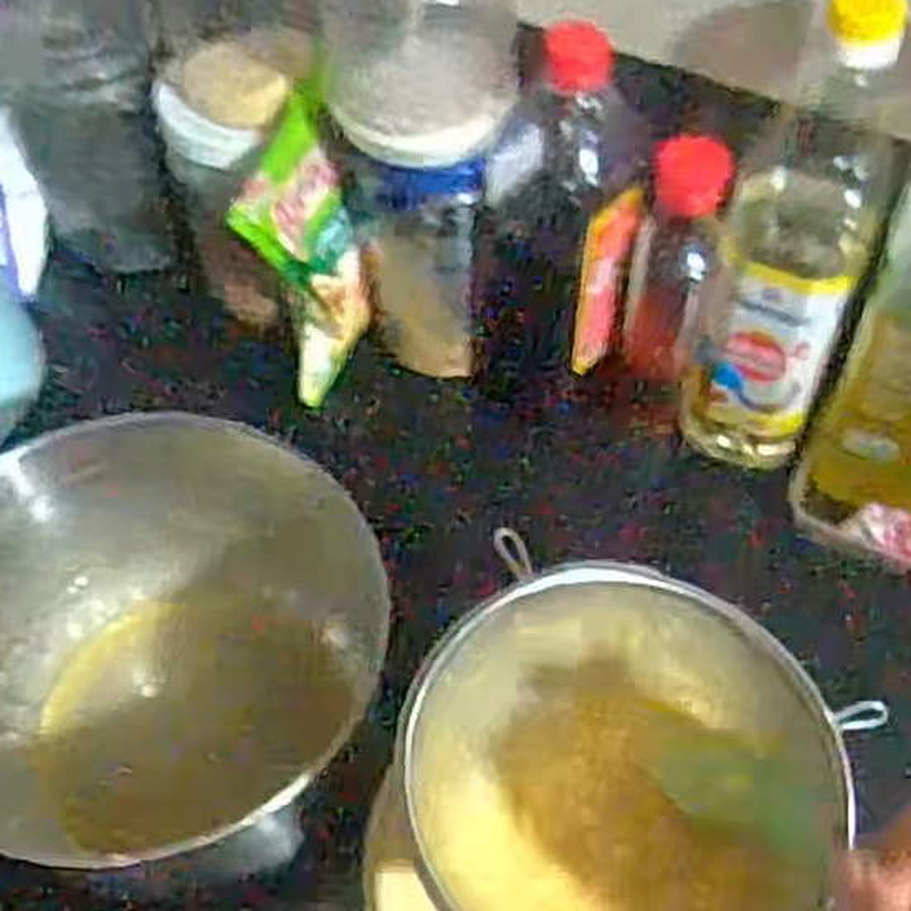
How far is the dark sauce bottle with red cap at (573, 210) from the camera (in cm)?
63.7
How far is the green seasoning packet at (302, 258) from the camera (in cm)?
68.7
